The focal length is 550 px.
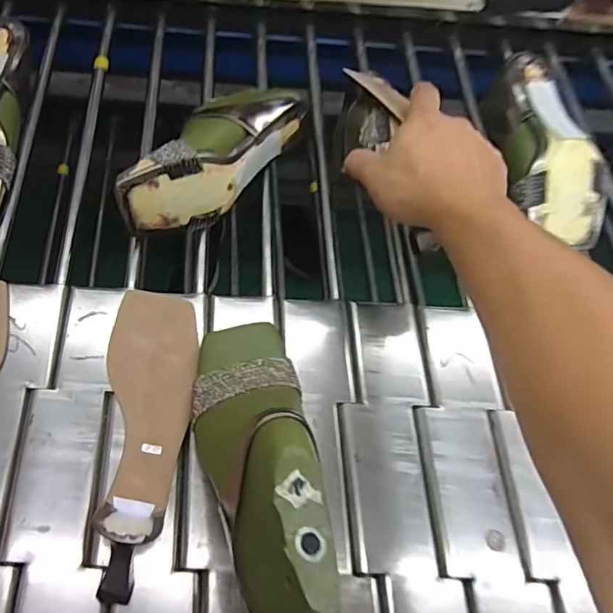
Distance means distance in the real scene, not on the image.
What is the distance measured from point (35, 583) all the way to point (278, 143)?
43.5 centimetres

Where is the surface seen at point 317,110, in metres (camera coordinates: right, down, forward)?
(0.005, -0.230, 0.645)

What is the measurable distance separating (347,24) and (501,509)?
58.3 cm

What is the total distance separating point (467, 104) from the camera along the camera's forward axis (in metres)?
0.712

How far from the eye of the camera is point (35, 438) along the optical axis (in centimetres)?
39.6

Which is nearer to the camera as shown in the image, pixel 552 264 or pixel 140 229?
pixel 552 264

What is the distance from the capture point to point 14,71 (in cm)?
50.9

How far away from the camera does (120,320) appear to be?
457mm

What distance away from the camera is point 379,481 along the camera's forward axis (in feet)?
1.752

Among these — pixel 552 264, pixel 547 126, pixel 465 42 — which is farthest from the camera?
pixel 465 42

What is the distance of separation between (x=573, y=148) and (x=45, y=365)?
54.7 centimetres

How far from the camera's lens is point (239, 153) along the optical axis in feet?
1.673

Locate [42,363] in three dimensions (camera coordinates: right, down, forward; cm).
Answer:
(-22.3, 4.8, 42.7)

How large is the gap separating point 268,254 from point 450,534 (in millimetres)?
275

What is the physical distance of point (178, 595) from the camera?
1.263 ft

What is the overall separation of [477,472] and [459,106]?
1.513 feet

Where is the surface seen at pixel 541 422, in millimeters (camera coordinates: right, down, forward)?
(109, 56, 305)

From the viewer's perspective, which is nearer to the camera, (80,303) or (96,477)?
(96,477)

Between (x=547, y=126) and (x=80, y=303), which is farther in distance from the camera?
(x=547, y=126)

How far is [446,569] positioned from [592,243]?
0.354m

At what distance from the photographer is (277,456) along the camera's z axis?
1.055ft

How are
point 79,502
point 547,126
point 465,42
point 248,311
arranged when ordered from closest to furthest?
point 79,502 → point 248,311 → point 547,126 → point 465,42

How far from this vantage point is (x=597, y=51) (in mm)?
814
